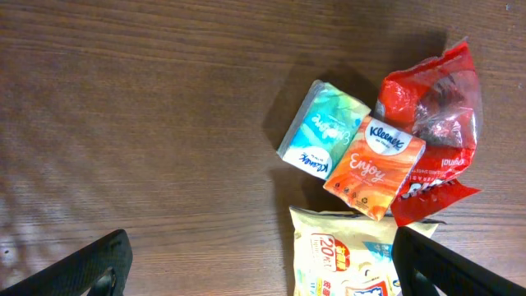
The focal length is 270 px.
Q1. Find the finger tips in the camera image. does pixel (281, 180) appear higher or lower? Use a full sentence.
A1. In the camera image, pixel (281, 180) appears higher than the finger tips.

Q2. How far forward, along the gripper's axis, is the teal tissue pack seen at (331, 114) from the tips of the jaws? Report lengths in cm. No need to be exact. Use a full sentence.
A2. Only counting the approach direction, the teal tissue pack seen at (331, 114) is forward of the fingertip plane by 14 centimeters.

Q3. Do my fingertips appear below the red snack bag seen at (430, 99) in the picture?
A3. Yes.

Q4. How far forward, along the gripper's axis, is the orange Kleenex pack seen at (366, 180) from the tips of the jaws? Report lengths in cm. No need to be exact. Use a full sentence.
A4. Only counting the approach direction, the orange Kleenex pack seen at (366, 180) is forward of the fingertip plane by 11 centimeters.

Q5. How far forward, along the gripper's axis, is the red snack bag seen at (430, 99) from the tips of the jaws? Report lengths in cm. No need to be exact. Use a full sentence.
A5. Only counting the approach direction, the red snack bag seen at (430, 99) is forward of the fingertip plane by 14 centimeters.

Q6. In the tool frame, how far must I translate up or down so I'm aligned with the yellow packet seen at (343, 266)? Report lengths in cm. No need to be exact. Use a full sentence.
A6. The TCP, moving up or down in the gripper's own frame to center on the yellow packet seen at (343, 266), needs to go 13 centimeters down.

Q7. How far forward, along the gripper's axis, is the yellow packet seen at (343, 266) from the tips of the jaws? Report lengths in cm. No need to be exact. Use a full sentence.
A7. Only counting the approach direction, the yellow packet seen at (343, 266) is forward of the fingertip plane by 10 centimeters.

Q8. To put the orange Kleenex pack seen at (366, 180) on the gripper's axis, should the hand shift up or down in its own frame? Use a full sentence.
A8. In the tool frame, the vertical direction toward the orange Kleenex pack seen at (366, 180) is down.

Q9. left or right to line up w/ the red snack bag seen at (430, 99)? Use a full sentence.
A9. Relative to the gripper, the red snack bag seen at (430, 99) is on the right.

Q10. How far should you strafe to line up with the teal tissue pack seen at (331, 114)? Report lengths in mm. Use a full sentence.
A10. The TCP must translate sideways to align with the teal tissue pack seen at (331, 114), by 57 millimeters to the right.

